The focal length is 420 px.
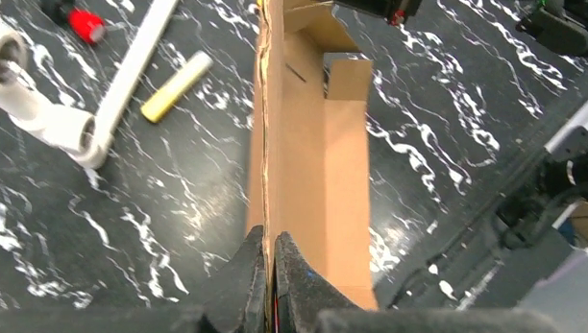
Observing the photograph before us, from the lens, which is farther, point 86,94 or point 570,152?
point 570,152

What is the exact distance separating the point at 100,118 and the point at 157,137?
0.072 meters

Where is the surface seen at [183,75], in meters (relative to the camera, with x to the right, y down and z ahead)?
(-0.148, -0.121, 0.552)

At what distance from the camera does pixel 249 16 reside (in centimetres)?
60.3

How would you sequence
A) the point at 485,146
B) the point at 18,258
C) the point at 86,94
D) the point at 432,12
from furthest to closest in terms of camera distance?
the point at 432,12 → the point at 485,146 → the point at 86,94 → the point at 18,258

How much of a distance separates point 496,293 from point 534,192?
154 millimetres

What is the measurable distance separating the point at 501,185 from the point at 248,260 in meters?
0.584

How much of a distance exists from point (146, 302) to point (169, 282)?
36 mm

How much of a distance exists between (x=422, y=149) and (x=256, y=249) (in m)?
0.518

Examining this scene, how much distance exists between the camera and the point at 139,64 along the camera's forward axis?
537 mm

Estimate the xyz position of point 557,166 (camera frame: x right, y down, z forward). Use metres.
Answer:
(0.358, 0.001, 0.574)

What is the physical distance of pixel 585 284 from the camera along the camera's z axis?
0.584m

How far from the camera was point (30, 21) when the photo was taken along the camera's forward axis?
551mm

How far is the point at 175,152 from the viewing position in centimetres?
53.9

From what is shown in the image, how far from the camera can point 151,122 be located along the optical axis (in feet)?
1.783

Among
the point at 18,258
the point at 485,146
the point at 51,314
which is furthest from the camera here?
the point at 485,146

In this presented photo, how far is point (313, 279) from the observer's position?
95mm

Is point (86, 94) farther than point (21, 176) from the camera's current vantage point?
Yes

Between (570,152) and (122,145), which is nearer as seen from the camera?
(122,145)

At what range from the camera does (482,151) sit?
2.005 ft

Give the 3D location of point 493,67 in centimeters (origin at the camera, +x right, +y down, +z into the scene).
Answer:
(30.3, -15.0, 64.9)

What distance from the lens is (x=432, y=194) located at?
582 millimetres

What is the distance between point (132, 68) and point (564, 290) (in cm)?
65.7
